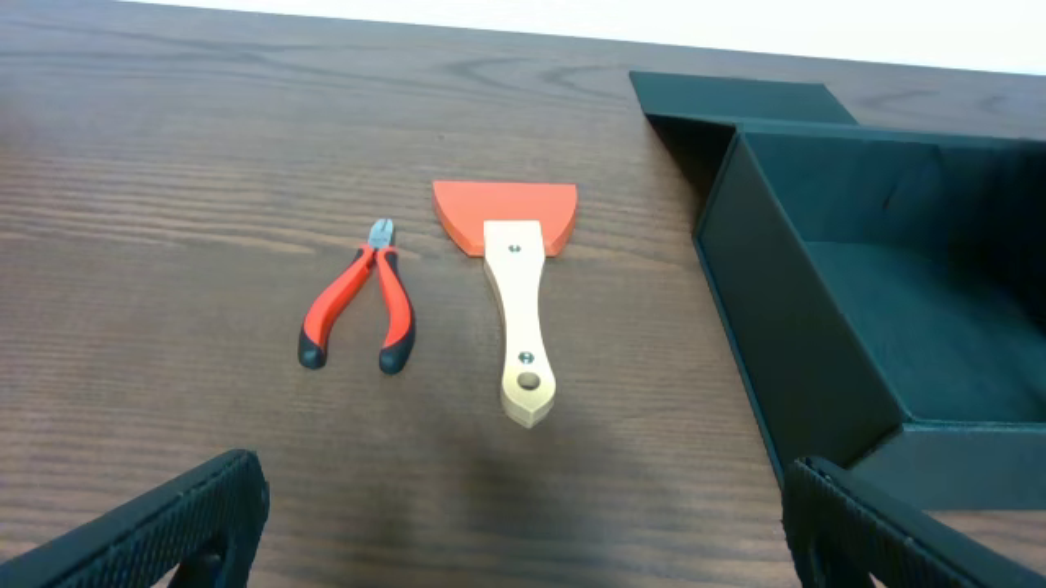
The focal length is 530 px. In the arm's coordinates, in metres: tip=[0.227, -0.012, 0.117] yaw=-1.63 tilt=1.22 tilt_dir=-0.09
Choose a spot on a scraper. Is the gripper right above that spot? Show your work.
Scraper: at (520, 311)
Spot straight below the gripper: below the image
Offset right in the image ≈ 0.006 m
Offset up in the image ≈ 0.138 m
Image right, in the arm's axes = (cos(yaw), sin(yaw)) = (cos(-1.63), sin(-1.63)) = (-0.059, -0.998)
Image up, in the arm's axes = (-sin(yaw), cos(yaw)) = (0.998, -0.059)
Move = offset right · image right + offset up · image up = 0.006 · (-0.059, -0.998) + 0.138 · (0.998, -0.059) = (0.137, -0.014) m
Target = tip + move = (0.227, -0.012) + (0.137, -0.014) = (0.364, -0.026) m
Length of the move = √(0.137² + (-0.014)²) = 0.138 m
Lined up (within 0.02 m)? 0.138 ≥ 0.02, so no
